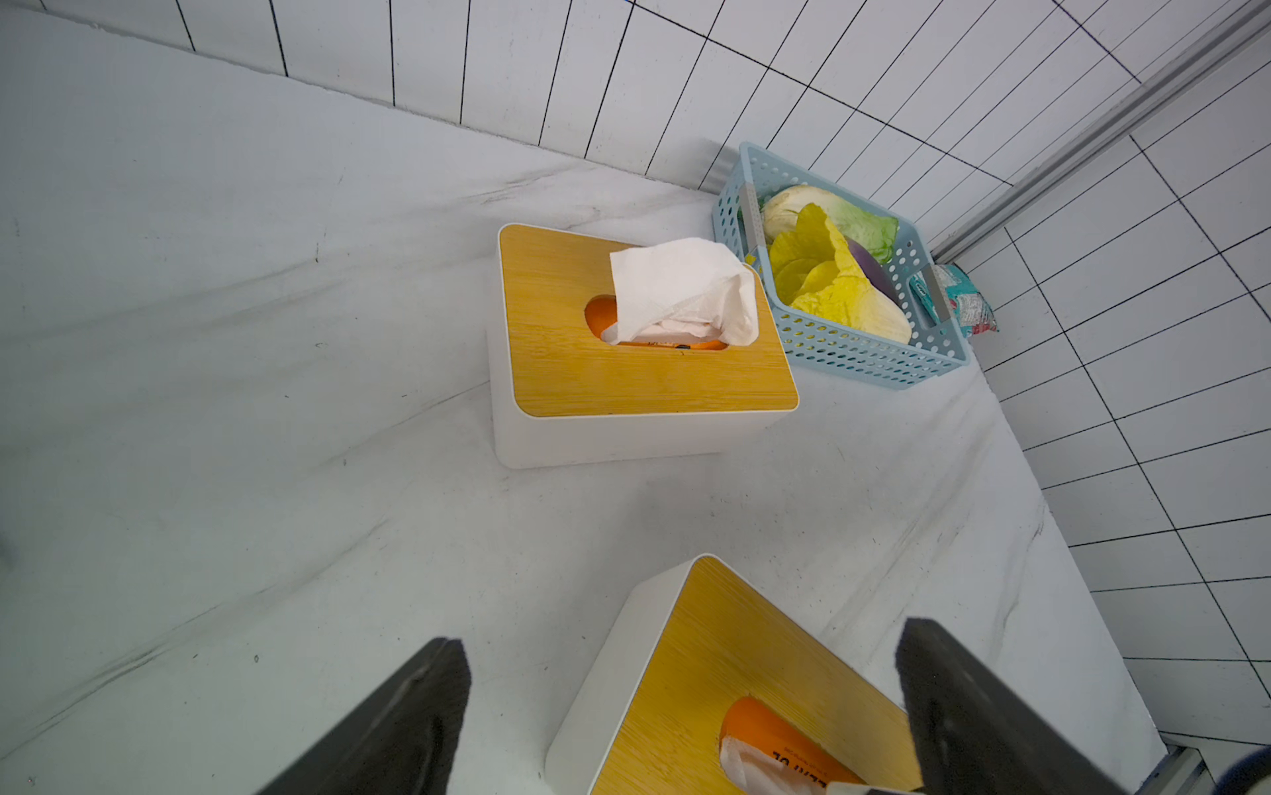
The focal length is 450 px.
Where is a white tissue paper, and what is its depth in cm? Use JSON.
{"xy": [682, 283], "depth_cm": 25.7}
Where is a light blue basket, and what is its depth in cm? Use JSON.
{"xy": [827, 346], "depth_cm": 45.4}
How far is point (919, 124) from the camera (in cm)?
57.3
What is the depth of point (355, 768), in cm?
6.5
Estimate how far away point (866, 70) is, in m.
0.494
